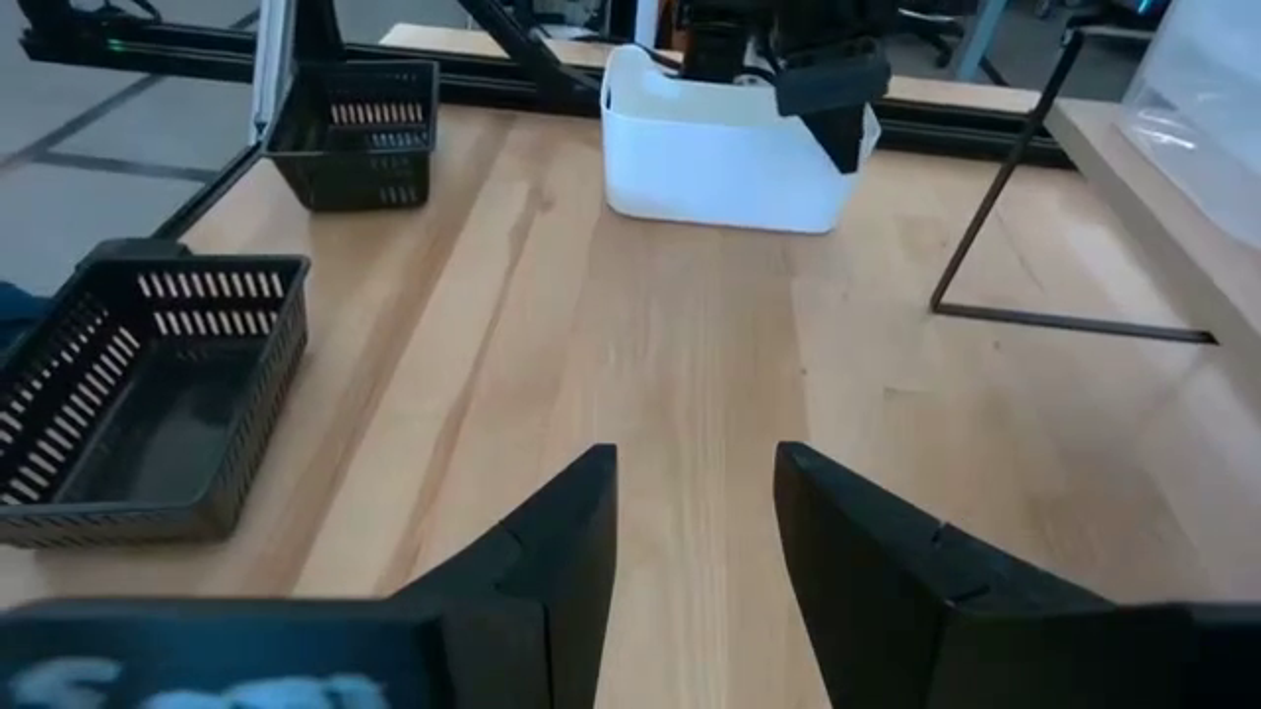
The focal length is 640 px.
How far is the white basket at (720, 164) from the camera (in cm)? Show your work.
Real size ≈ 18.1 cm
Edge pixels: (601, 123), (851, 188)
Apparent size = √((851 - 601)² + (188 - 123)²) = 258 px
Distance = focal length · real size / apparent size = 640 · 18.1 / 258 = 44.9 cm
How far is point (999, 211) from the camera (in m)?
0.515
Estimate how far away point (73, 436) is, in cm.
29.8
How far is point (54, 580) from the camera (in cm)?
26.2
